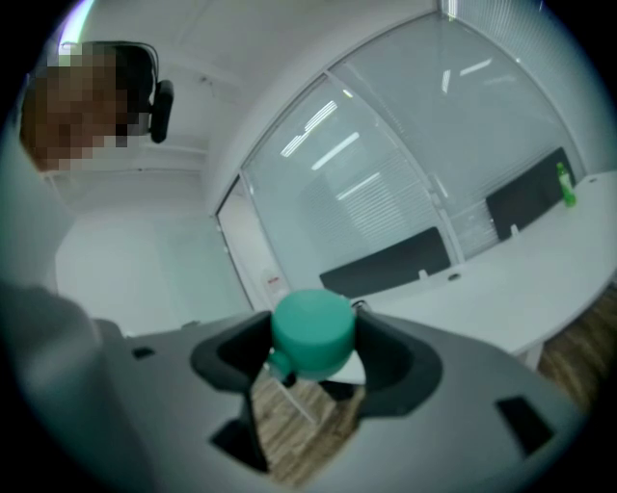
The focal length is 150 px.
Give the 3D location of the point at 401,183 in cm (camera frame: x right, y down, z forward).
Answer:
(50.1, -32.5, 69.1)

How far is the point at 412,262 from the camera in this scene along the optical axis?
0.70 m

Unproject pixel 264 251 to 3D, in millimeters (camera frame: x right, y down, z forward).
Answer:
(-869, 181, 2660)

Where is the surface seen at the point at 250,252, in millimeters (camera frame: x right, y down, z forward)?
(-1098, 192, 2512)

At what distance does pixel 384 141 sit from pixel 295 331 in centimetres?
99.1

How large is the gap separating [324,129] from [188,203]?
226.8 centimetres

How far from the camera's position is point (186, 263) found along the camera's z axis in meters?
1.46

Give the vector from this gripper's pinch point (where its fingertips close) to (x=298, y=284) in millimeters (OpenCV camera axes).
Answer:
(-99, 315, 1119)

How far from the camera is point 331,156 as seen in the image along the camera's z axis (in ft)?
2.93

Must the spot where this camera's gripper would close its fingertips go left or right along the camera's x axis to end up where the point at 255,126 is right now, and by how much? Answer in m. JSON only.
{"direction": "left", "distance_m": 0.557}

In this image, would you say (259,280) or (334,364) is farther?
(259,280)

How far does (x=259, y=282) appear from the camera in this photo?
2415 millimetres

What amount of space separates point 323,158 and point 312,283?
3.101 feet

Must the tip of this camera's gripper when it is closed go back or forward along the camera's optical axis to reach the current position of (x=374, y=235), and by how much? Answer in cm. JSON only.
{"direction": "forward", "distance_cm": 72.3}

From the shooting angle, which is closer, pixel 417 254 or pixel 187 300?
pixel 417 254

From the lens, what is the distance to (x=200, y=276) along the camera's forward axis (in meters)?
1.52

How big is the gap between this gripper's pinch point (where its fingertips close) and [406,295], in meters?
0.76

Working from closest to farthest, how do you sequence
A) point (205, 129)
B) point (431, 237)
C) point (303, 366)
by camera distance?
point (303, 366) → point (431, 237) → point (205, 129)

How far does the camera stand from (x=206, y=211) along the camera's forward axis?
2.07m

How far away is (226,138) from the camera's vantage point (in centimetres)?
155.6

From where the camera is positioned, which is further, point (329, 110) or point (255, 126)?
point (255, 126)

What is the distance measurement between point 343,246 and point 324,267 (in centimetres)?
22.5

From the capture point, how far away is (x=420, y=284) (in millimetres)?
644

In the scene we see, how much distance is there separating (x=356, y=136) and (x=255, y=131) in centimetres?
106.1

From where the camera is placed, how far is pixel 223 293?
1653 mm

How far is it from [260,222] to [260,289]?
147.7 cm

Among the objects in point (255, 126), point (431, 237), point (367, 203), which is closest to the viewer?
point (431, 237)
